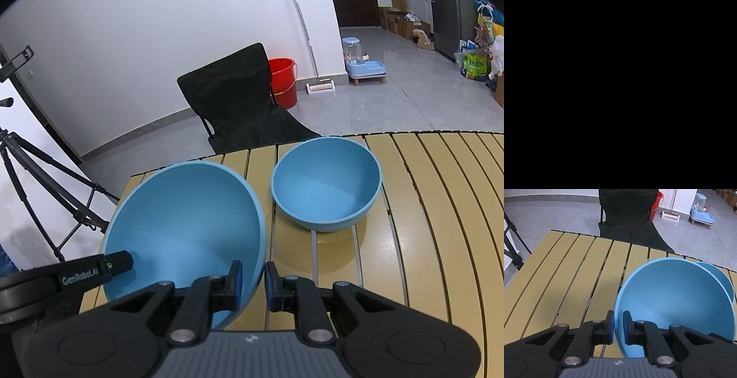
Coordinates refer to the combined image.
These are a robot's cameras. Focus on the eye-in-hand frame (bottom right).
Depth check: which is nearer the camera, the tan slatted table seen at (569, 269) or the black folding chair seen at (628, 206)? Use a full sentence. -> Looking at the tan slatted table seen at (569, 269) and the black folding chair seen at (628, 206), the camera sits closer to the tan slatted table.
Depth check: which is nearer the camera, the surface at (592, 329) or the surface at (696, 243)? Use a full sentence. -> Looking at the surface at (592, 329) and the surface at (696, 243), the camera sits closer to the surface at (592, 329).
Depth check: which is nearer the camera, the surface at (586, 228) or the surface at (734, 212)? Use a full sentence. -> Looking at the surface at (586, 228) and the surface at (734, 212), the camera sits closer to the surface at (586, 228).
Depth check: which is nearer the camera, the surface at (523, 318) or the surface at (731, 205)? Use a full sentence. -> Looking at the surface at (523, 318) and the surface at (731, 205), the camera sits closer to the surface at (523, 318).
